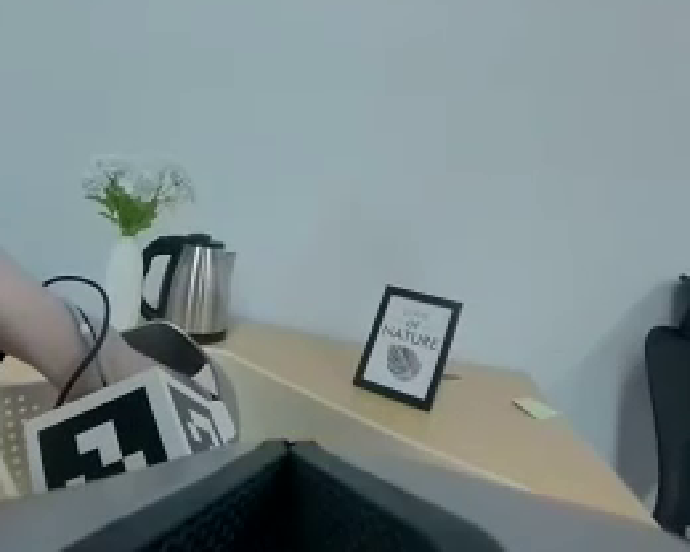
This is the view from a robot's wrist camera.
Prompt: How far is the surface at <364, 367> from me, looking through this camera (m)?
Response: 0.770

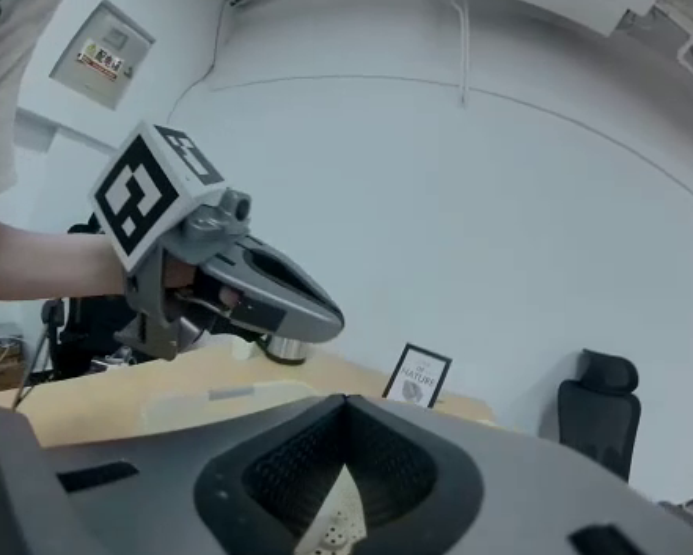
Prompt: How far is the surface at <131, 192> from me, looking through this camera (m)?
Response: 0.112

